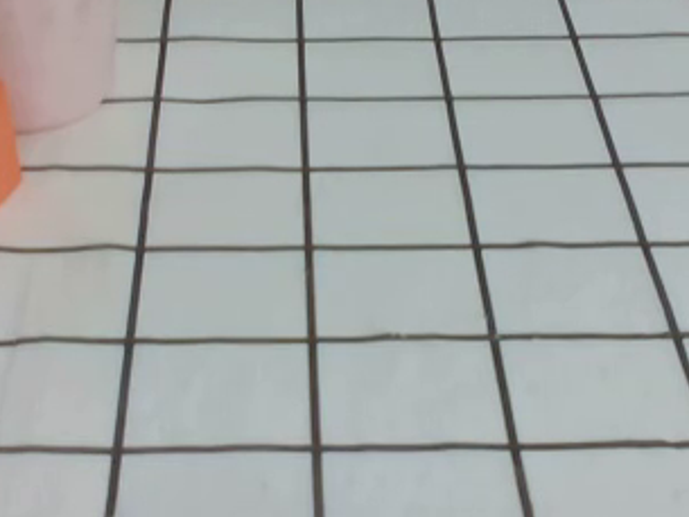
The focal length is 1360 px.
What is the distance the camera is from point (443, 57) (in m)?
0.424

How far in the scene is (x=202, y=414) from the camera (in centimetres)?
29.5

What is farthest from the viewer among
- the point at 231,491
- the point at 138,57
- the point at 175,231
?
the point at 138,57

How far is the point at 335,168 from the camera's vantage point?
0.374 meters

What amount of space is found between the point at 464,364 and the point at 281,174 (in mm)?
87

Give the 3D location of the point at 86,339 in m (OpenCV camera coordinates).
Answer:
(-0.059, 0.019, 0.312)

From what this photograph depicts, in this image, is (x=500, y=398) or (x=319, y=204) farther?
(x=319, y=204)

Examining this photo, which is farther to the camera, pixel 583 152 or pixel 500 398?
pixel 583 152

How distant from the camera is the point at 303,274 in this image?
0.335 m

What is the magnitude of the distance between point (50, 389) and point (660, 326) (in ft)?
0.469

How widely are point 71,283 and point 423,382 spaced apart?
0.295 feet

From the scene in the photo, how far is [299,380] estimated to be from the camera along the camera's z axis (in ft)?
1.000

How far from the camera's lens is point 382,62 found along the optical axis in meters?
0.419

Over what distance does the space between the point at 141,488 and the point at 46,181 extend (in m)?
0.116

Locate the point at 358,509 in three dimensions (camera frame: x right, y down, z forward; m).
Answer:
(0.003, 0.051, 0.277)

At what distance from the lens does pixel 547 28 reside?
439 mm

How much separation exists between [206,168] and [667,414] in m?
0.141

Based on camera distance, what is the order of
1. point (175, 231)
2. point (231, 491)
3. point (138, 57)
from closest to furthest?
1. point (231, 491)
2. point (175, 231)
3. point (138, 57)

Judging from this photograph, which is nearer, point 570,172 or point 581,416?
point 581,416

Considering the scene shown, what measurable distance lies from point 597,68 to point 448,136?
0.061 meters

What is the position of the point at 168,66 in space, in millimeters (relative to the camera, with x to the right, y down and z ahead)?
(-53, -58, 414)

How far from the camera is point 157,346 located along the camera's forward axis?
0.311 meters

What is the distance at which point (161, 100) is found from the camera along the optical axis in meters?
0.399
